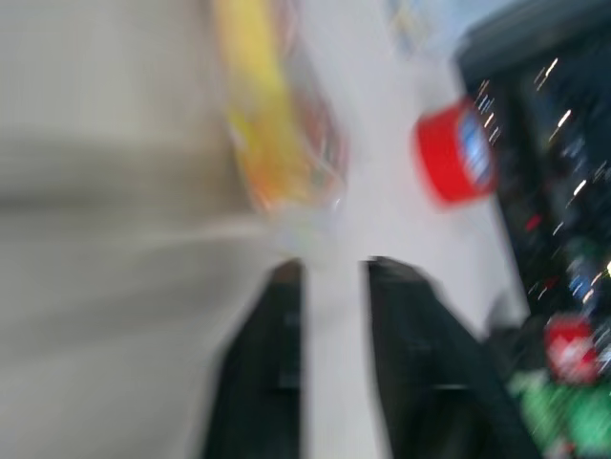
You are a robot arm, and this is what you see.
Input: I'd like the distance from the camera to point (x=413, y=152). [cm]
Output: 38.8 cm.
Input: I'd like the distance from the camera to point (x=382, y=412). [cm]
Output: 8.0 cm.
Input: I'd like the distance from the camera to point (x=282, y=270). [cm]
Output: 9.2 cm.
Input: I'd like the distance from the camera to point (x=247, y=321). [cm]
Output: 7.2 cm.
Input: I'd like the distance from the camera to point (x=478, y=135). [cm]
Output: 42.4 cm.
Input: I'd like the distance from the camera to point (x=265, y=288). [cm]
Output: 8.2 cm.
